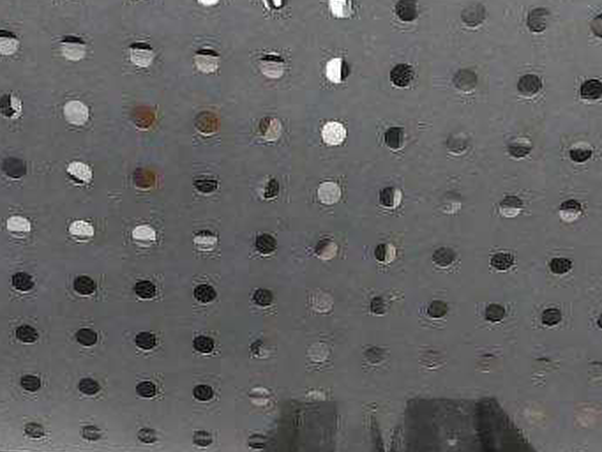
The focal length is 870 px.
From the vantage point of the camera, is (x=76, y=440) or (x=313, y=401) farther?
(x=76, y=440)

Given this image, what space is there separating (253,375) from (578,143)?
0.108 metres

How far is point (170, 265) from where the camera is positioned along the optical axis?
237 mm

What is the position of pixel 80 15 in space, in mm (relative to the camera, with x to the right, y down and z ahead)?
(-52, -50, 215)

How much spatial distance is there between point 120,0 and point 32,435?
129 millimetres

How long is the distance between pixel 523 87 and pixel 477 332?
6.8 centimetres

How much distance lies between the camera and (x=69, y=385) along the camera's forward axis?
253 millimetres

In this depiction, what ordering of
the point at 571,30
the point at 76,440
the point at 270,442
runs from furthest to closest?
the point at 76,440 → the point at 571,30 → the point at 270,442

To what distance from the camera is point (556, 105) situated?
0.703ft

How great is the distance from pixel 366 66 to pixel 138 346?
0.327 feet

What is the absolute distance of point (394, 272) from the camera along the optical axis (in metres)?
0.232

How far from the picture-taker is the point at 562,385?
240 millimetres

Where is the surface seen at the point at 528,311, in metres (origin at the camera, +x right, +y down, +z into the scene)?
(0.062, 0.023, 0.233)

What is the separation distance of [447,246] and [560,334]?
4.1 cm

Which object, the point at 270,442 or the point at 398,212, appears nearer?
the point at 270,442

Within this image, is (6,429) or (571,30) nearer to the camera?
(571,30)

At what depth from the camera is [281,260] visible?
234mm

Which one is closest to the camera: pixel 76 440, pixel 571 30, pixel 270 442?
pixel 270 442

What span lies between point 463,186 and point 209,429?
0.102 meters

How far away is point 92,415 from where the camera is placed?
25.7cm

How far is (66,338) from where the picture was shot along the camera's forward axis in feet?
0.812

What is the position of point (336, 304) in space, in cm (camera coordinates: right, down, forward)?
(1.0, 2.1, 23.7)

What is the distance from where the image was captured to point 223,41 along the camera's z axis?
0.701 ft
